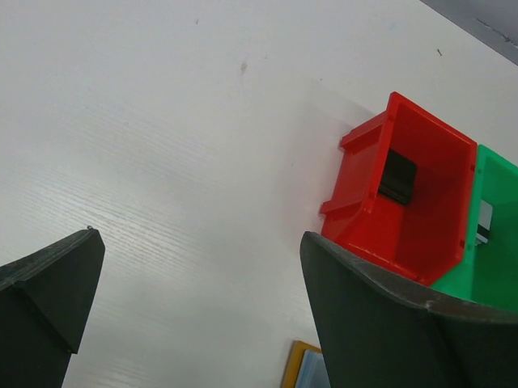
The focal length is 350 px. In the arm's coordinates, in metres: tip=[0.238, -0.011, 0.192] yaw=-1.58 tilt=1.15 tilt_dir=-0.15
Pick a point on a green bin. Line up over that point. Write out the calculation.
Green bin: pixel (498, 278)
Going straight down, the gripper lands at: (149, 262)
Gap right in the image: about 0.404 m
Gap up in the image: about -0.012 m
Image right, in the arm's axes = (cos(yaw), sin(yaw)) = (cos(-1.58), sin(-1.58)) = (-0.009, -1.000)
Image up, in the arm's axes = (-sin(yaw), cos(yaw)) = (1.000, -0.009)
Move = gap right * image right + gap up * image up = 0.404 * (-0.009, -1.000) + (-0.012) * (1.000, -0.009) = (-0.016, -0.404) m
New position = tip + move = (0.238, -0.011) + (-0.016, -0.404) = (0.222, -0.415) m
Distance to move = sqrt((-0.016)^2 + (-0.404)^2) = 0.404 m
Lined up already (within 0.02 m)? 0.404 >= 0.02, so no
